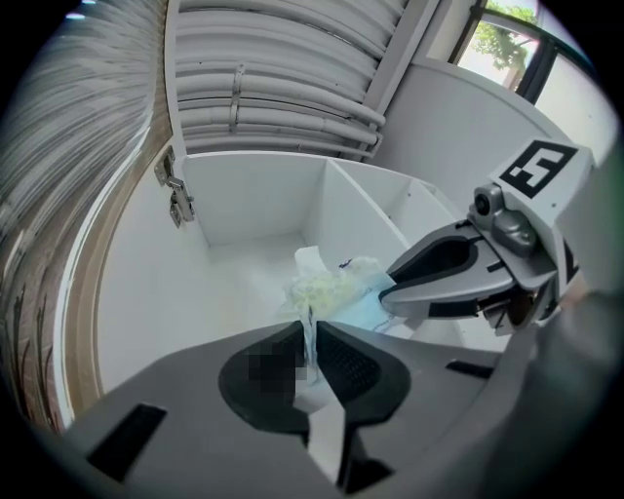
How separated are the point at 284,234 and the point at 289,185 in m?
0.167

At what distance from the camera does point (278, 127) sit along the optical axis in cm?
69.9

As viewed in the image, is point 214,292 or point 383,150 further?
point 383,150

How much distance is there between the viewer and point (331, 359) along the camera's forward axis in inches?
3.35

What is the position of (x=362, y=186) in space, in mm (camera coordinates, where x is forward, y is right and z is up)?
(407, 152, 187)

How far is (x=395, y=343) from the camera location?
60mm

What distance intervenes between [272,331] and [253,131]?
97.2cm

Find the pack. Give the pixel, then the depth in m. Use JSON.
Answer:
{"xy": [336, 287], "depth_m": 0.125}

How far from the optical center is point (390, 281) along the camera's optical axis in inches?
5.11

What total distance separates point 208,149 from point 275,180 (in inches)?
29.00

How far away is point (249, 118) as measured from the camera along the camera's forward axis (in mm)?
557

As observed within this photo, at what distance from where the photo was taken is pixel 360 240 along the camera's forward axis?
0.257 meters

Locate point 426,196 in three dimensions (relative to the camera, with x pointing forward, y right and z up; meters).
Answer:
(0.442, 0.422, 0.193)

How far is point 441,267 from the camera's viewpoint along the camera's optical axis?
11.9 centimetres

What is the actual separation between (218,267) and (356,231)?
32.8 cm

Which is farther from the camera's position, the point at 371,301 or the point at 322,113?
the point at 322,113

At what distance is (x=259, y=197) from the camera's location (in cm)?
30.0

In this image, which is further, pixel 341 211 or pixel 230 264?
pixel 230 264
